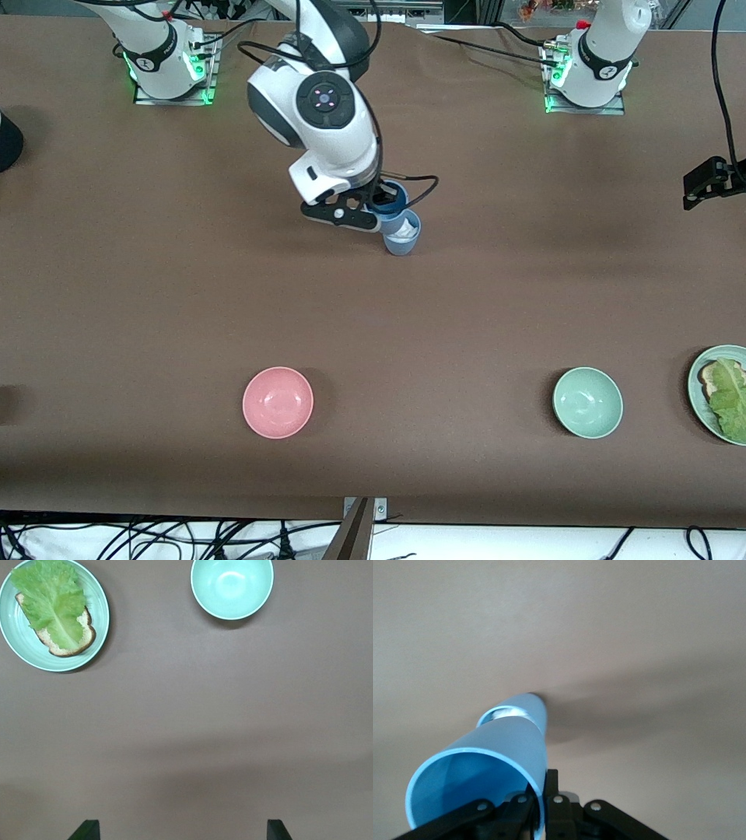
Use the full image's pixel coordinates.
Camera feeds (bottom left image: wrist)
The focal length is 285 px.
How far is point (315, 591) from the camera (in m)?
0.508
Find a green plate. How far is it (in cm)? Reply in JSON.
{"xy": [9, 628], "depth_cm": 51.0}
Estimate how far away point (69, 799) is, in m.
0.573
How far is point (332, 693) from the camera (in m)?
0.535
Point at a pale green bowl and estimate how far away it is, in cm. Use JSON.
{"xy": [233, 578], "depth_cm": 49.6}
